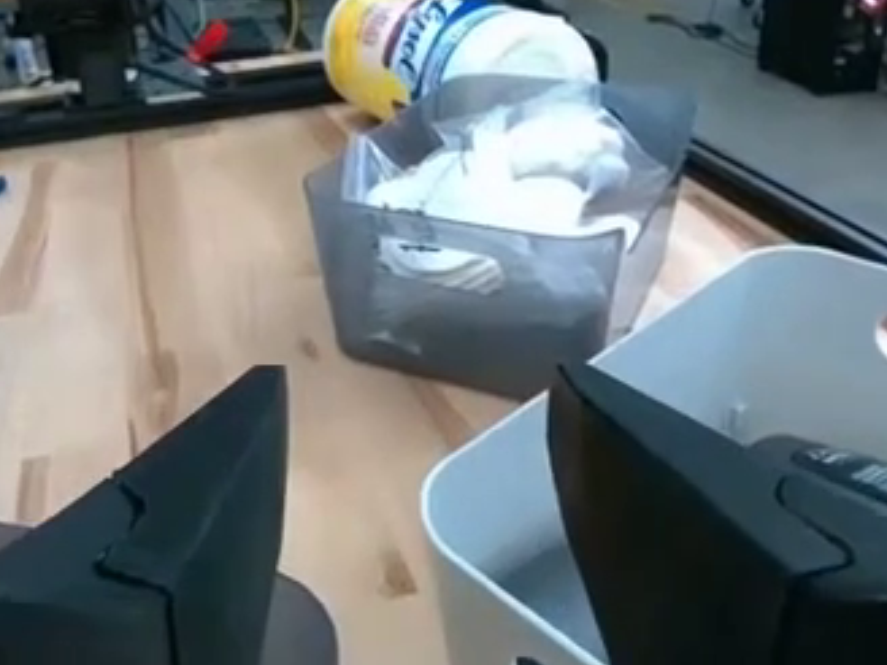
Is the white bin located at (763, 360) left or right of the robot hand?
right
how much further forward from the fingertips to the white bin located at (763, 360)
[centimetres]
19
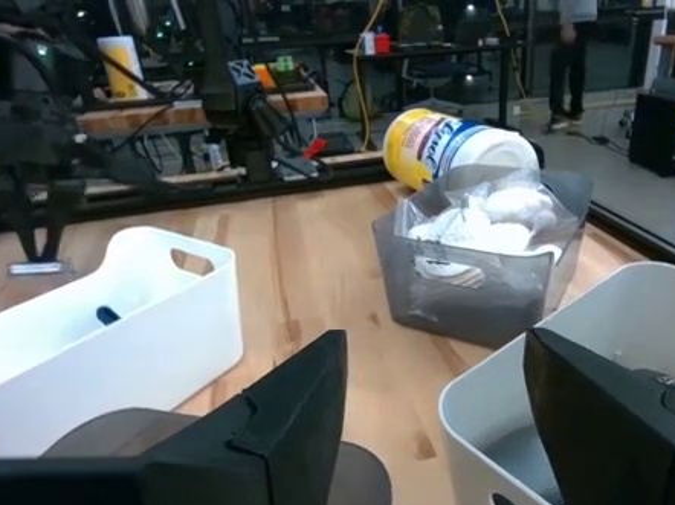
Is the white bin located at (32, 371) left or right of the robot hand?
left
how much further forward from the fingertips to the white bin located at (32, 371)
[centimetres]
12
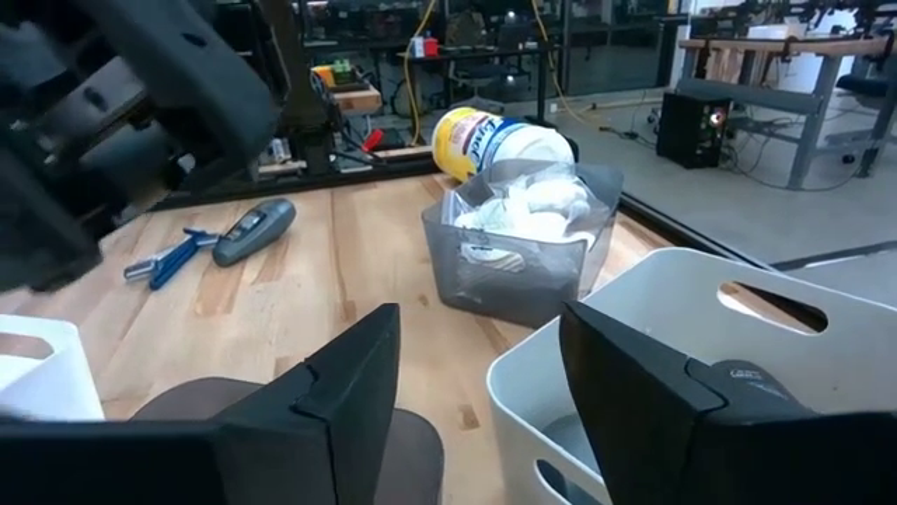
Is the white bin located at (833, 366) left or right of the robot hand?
right
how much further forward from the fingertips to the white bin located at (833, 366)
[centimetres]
12
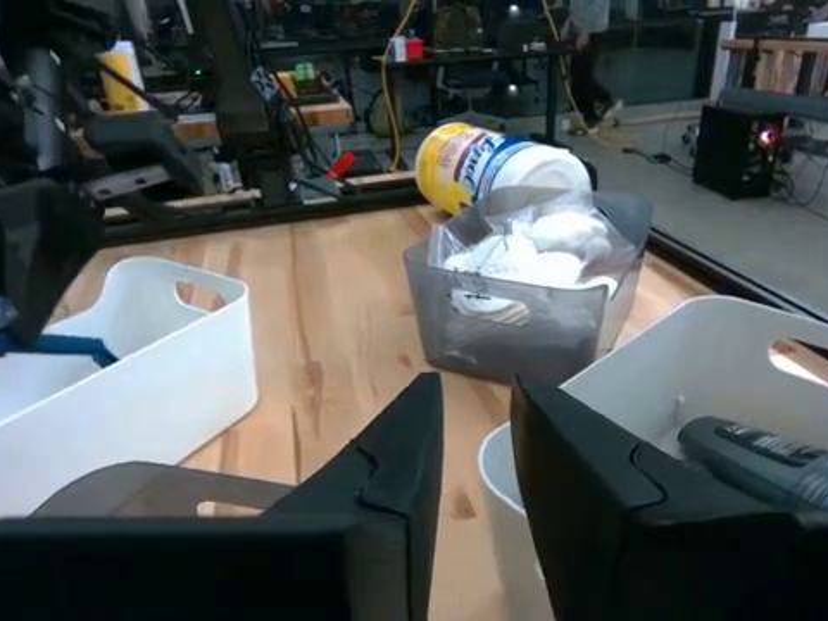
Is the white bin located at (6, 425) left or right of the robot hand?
left
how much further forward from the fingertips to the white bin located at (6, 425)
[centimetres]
11
